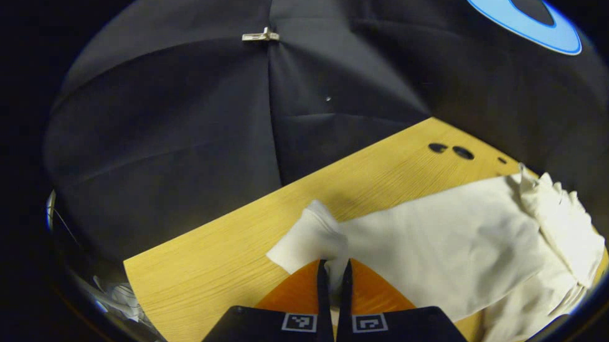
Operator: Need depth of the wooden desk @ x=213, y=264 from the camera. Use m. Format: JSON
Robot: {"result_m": 0.174}
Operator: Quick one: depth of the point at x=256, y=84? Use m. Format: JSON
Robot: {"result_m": 0.479}
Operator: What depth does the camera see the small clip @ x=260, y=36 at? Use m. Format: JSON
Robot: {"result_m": 0.401}
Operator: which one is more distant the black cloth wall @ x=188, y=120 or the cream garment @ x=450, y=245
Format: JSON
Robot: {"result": "black cloth wall"}
